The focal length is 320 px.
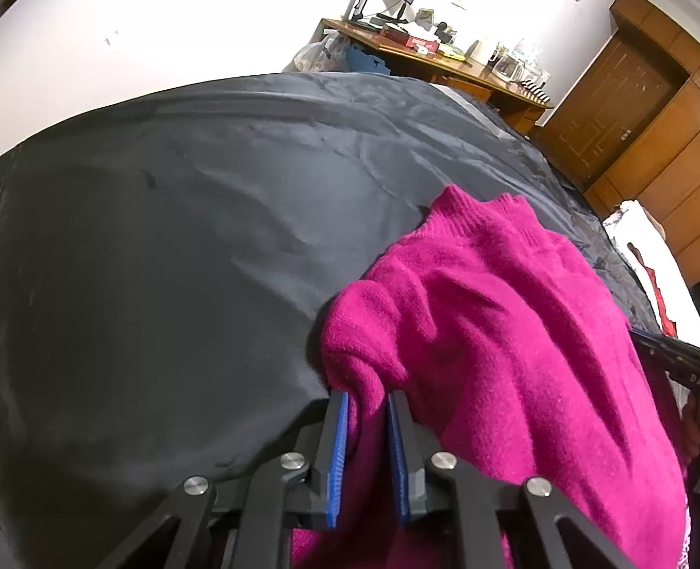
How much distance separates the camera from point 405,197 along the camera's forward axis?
23.3 centimetres

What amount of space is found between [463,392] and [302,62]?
1566 mm

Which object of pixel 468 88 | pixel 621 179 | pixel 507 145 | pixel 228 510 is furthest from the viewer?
pixel 621 179

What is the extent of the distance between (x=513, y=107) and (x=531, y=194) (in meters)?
2.051

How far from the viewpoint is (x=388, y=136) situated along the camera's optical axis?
282 millimetres

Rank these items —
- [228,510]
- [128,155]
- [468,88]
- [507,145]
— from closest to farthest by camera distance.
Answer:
1. [228,510]
2. [128,155]
3. [507,145]
4. [468,88]

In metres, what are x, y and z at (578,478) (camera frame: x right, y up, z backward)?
(0.085, -0.070, -0.078)

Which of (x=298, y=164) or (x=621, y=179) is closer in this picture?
(x=298, y=164)

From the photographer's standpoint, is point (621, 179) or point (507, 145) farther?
point (621, 179)

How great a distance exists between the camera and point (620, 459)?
0.270 ft

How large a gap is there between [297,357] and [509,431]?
0.319ft

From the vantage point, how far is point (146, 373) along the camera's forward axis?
0.386 feet

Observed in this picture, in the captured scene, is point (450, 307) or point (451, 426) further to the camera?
point (450, 307)

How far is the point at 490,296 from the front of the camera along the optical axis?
132 mm

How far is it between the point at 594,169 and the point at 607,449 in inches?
154.06

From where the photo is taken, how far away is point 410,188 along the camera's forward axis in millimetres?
243

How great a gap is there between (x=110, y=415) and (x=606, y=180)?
12.294 feet

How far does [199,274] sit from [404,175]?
0.587ft

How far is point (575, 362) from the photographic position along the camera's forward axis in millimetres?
117

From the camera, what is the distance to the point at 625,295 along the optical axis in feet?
0.903

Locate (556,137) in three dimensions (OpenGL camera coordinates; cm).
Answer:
(239.4, 182.9, -288.5)

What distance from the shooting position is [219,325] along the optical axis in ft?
0.462

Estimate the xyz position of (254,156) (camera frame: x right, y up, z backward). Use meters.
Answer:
(-0.070, 0.095, -0.212)
